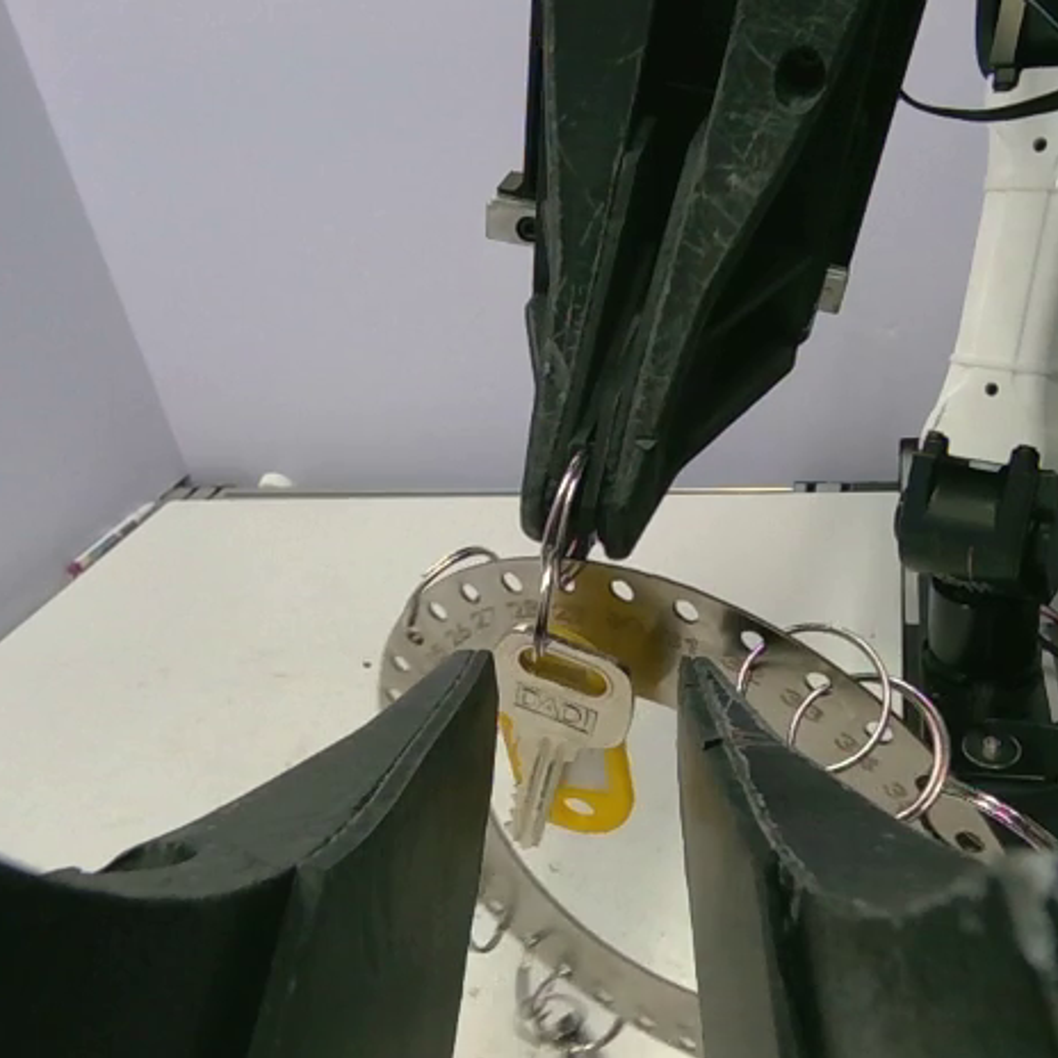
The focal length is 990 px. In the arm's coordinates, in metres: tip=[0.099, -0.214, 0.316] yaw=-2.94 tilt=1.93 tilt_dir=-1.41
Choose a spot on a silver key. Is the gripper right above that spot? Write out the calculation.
Silver key: pixel (564, 694)
Where the gripper would land: below the image
Error right in the image ≈ -0.006 m
Error up in the image ≈ 0.012 m
Image right, in the arm's axes = (cos(yaw), sin(yaw)) = (cos(-2.94), sin(-2.94)) = (-0.980, -0.200)
Image up, in the arm's axes = (-sin(yaw), cos(yaw)) = (0.200, -0.980)
Move = error right × image right + error up × image up = -0.006 × (-0.980, -0.200) + 0.012 × (0.200, -0.980) = (0.008, -0.011) m
Target = tip + move = (0.099, -0.214) + (0.008, -0.011) = (0.107, -0.225) m
Distance to move = √(0.008² + (-0.011)²) = 0.014 m
Lined up (within 0.02 m)? 0.014 < 0.02, so yes
